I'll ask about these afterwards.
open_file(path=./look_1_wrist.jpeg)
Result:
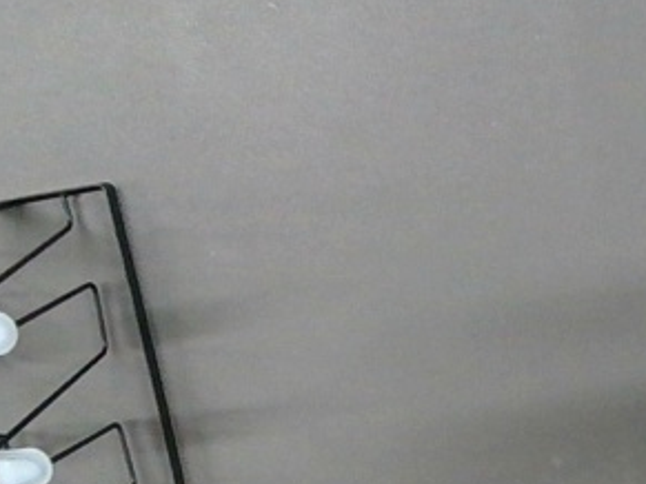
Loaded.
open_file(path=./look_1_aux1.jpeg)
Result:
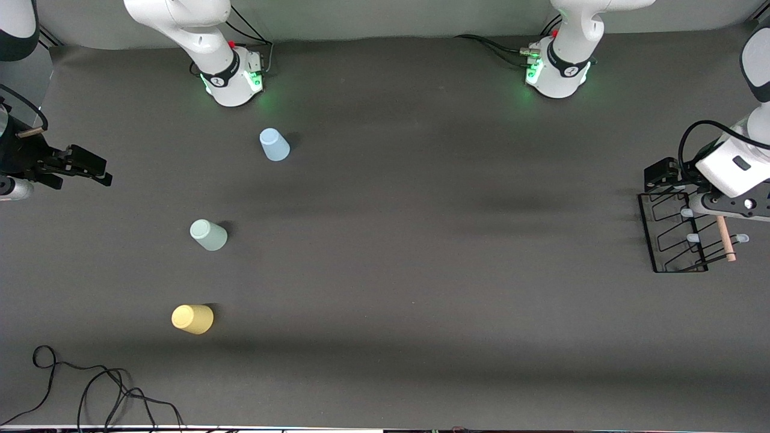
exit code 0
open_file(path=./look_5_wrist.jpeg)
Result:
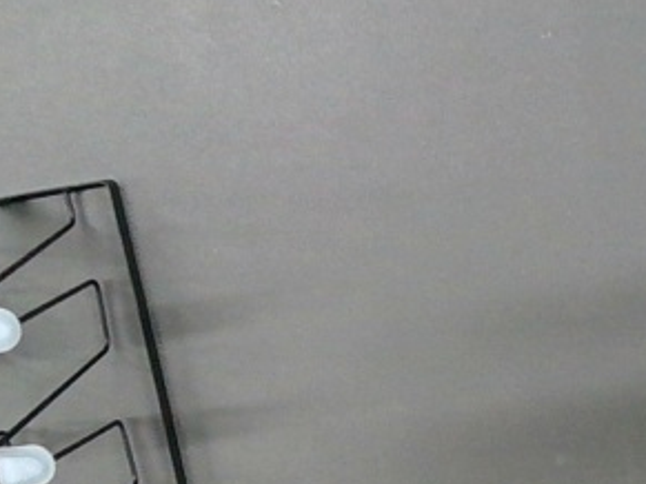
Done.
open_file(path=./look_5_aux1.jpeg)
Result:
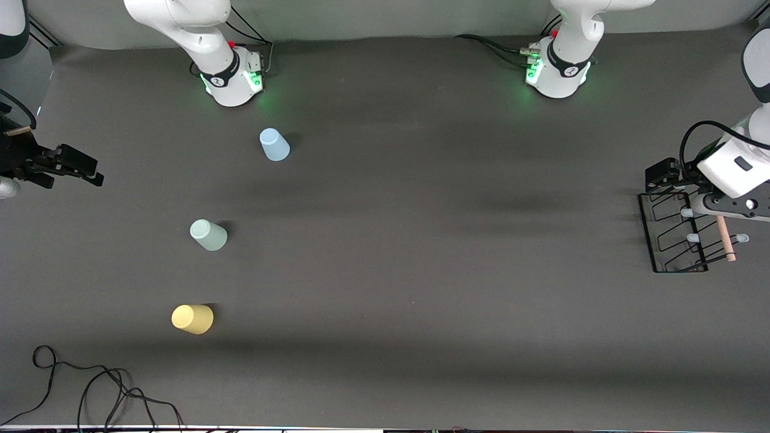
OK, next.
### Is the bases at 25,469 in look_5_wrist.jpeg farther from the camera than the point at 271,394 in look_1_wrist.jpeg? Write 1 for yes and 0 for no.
0

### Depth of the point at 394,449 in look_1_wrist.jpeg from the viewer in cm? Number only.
51.7

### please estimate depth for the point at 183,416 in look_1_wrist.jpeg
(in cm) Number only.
53.2

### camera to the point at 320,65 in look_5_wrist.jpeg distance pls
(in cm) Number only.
48.9

